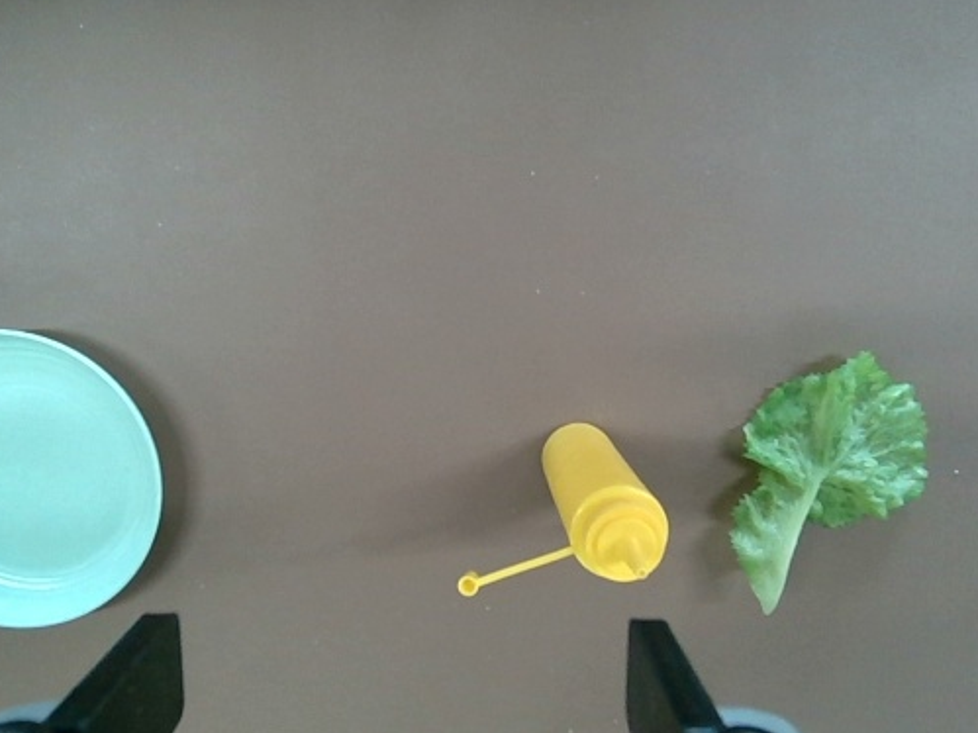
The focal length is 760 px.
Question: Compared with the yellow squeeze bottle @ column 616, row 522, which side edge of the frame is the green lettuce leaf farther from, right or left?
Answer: left

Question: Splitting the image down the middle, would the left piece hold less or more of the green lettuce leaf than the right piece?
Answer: less

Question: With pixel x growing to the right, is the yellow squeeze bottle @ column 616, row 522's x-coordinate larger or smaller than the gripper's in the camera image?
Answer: larger

